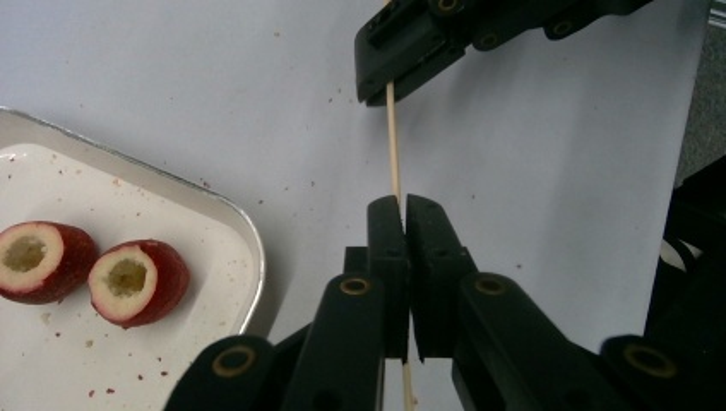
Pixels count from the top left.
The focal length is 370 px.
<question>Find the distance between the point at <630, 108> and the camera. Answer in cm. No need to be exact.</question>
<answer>Around 16 cm.</answer>
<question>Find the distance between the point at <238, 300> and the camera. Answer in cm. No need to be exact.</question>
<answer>Around 14 cm.</answer>
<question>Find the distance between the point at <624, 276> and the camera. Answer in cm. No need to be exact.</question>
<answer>Around 15 cm.</answer>
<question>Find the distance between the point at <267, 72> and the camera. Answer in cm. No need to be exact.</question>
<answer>Around 17 cm.</answer>
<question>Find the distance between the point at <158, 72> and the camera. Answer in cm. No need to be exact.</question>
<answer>Around 17 cm.</answer>
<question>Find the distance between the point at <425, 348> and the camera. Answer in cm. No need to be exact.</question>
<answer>Around 8 cm.</answer>
